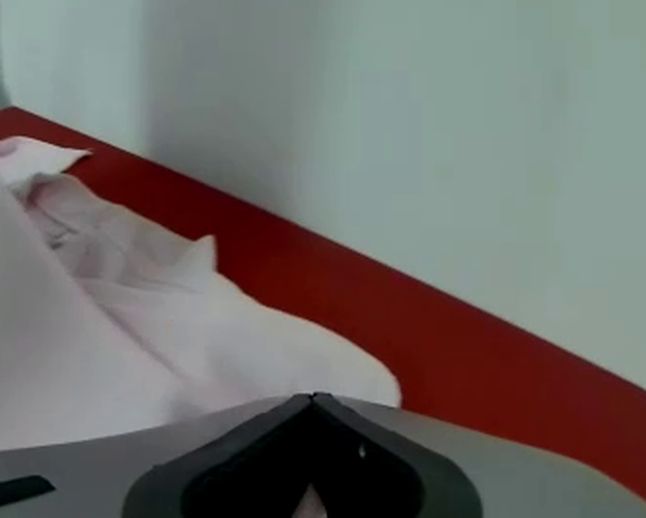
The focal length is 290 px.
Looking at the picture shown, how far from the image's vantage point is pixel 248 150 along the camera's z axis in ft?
0.834

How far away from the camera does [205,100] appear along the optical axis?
24.5 centimetres

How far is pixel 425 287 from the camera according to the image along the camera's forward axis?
23.5 cm

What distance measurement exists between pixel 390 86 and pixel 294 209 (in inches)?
5.15

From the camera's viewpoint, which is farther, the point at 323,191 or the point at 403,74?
the point at 323,191

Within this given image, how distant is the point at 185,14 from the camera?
0.672 feet

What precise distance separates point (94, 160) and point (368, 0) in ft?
1.124

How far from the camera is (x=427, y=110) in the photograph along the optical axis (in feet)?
0.582

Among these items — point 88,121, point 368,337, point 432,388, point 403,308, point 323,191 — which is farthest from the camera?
point 88,121

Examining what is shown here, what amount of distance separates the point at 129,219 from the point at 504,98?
285mm

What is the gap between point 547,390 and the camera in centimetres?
17.3

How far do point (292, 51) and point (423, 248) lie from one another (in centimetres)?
18.3

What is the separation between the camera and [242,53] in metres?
0.208

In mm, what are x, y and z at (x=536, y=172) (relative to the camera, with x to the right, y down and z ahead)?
(139, -56, 165)

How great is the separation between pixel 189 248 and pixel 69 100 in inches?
16.12

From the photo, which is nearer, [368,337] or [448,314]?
[368,337]

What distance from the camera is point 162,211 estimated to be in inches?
9.59

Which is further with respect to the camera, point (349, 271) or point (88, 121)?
point (88, 121)

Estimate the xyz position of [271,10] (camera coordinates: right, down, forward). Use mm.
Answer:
(-38, -188, 180)

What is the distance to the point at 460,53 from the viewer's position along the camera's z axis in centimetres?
15.0

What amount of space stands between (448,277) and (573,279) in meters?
0.097

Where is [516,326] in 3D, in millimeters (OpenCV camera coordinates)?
(161, 56, 218)

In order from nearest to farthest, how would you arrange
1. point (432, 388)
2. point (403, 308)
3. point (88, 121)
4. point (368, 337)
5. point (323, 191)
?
point (432, 388) → point (368, 337) → point (403, 308) → point (323, 191) → point (88, 121)
